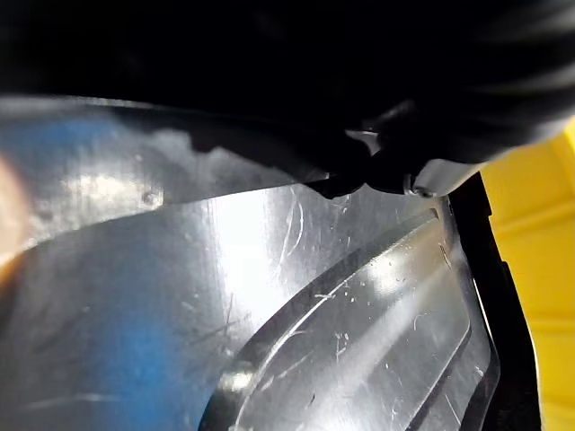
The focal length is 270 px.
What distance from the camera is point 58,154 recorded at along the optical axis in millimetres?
62

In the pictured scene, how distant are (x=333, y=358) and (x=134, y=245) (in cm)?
9.1

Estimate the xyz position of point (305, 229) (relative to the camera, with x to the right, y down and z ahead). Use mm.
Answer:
(4, 3, 114)

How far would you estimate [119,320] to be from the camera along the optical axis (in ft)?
0.225

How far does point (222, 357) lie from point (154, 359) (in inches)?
0.94

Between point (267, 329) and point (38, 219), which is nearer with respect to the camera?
point (38, 219)

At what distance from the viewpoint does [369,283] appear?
13.3 cm

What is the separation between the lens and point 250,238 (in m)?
0.103

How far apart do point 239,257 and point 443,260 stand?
5.52 inches

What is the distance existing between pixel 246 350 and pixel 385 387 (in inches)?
3.14

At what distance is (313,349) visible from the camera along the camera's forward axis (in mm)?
113

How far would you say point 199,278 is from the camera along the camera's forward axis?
3.58 inches

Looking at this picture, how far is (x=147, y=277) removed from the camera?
0.076m

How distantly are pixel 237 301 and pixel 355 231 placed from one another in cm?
6.3

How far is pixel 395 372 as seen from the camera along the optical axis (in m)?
0.138

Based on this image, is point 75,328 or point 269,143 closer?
point 75,328

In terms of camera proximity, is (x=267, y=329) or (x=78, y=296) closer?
(x=78, y=296)

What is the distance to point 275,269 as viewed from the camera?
0.108 m

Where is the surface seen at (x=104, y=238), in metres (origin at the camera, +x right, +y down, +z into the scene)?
(-0.048, 0.004, 0.069)

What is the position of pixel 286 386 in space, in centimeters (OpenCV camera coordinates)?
(-0.4, 6.3, 10.5)

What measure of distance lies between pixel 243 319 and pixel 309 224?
1.79 inches
